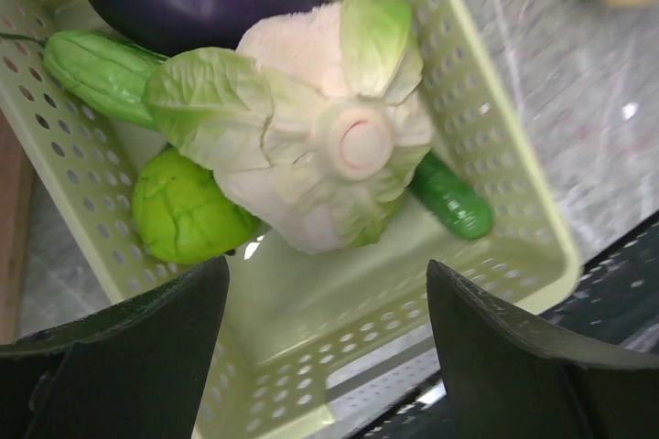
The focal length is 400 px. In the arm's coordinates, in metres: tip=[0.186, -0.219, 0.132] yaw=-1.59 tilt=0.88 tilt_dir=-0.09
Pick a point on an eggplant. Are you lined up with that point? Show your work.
Eggplant: pixel (173, 26)
Where the gripper would land if it went straight down: (321, 254)
Offset right in the image ≈ -0.076 m
Offset up in the image ≈ 0.113 m
Image right, in the arm's axes = (cos(yaw), sin(yaw)) = (cos(-1.59), sin(-1.59)) = (-0.019, -1.000)
Image up, in the arm's axes = (-sin(yaw), cos(yaw)) = (1.000, -0.019)
Move = offset right × image right + offset up × image up = -0.076 × (-0.019, -1.000) + 0.113 × (1.000, -0.019) = (0.114, 0.074) m
Goal = tip + move = (0.186, -0.219) + (0.114, 0.074) = (0.300, -0.145) m
Length of the move = √(0.114² + 0.074²) = 0.136 m
Lined up (within 0.02 m)? 0.136 ≥ 0.02, so no
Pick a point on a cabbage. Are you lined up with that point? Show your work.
Cabbage: pixel (294, 113)
Where the gripper would land if it went straight down: (321, 254)
Offset right in the image ≈ -0.014 m
Offset up in the image ≈ 0.063 m
Image right, in the arm's axes = (cos(yaw), sin(yaw)) = (cos(-1.59), sin(-1.59)) = (-0.019, -1.000)
Image up, in the arm's axes = (-sin(yaw), cos(yaw)) = (1.000, -0.019)
Move = offset right × image right + offset up × image up = -0.014 × (-0.019, -1.000) + 0.063 × (1.000, -0.019) = (0.063, 0.013) m
Goal = tip + move = (0.186, -0.219) + (0.063, 0.013) = (0.249, -0.206) m
Length of the move = √(0.063² + 0.013²) = 0.064 m
Lined up (within 0.02 m)? 0.064 ≥ 0.02, so no
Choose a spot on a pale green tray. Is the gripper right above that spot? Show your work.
Pale green tray: pixel (318, 308)
Where the gripper would land if it went straight down: (321, 254)
Offset right in the image ≈ 0.001 m
Offset up in the image ≈ -0.043 m
Image right, in the arm's axes = (cos(yaw), sin(yaw)) = (cos(-1.59), sin(-1.59)) = (-0.019, -1.000)
Image up, in the arm's axes = (-sin(yaw), cos(yaw)) = (1.000, -0.019)
Move = offset right × image right + offset up × image up = 0.001 × (-0.019, -1.000) + (-0.043) × (1.000, -0.019) = (-0.043, 0.000) m
Goal = tip + move = (0.186, -0.219) + (-0.043, 0.000) = (0.143, -0.219) m
Length of the move = √((-0.043)² + 0.000²) = 0.043 m
Lined up (within 0.02 m)? 0.043 ≥ 0.02, so no
